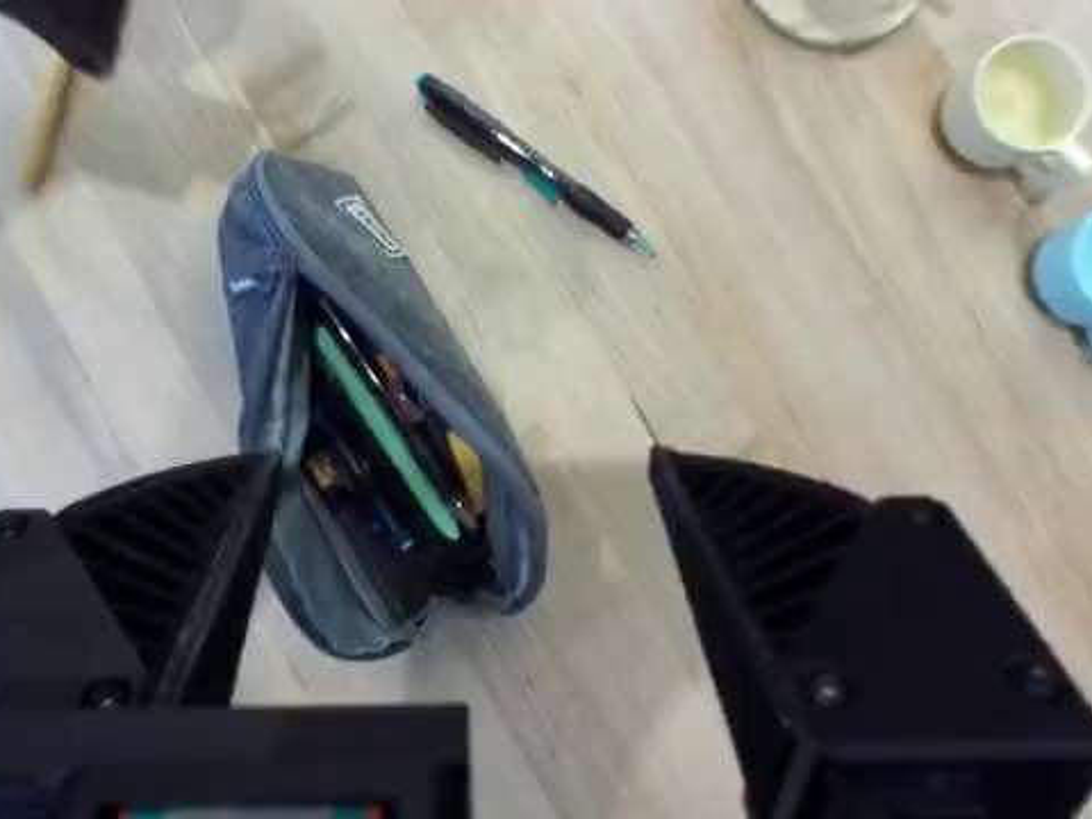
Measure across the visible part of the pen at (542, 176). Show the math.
Physical size ≈ 14.3 cm
Edges: (417, 83), (649, 256)
Size in the image = √((649 − 417)² + (256 − 83)²) = 289 px
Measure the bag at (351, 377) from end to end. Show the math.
Physical size ≈ 21.4 cm
Edges: (276, 153), (429, 611)
Size in the image = √((429 − 276)² + (611 − 153)²) = 483 px
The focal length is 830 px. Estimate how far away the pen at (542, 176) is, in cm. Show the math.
Distance from the camera = focal length × physical size / size in the image = 830 × 14.3 / 289 = 41.1 cm
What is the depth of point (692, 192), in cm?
42.0
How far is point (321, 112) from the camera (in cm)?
42.0
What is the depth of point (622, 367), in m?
0.41
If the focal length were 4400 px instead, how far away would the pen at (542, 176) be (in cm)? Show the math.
Distance from the camera = focal length × physical size / size in the image = 4400 × 14.3 / 289 = 217.7 cm
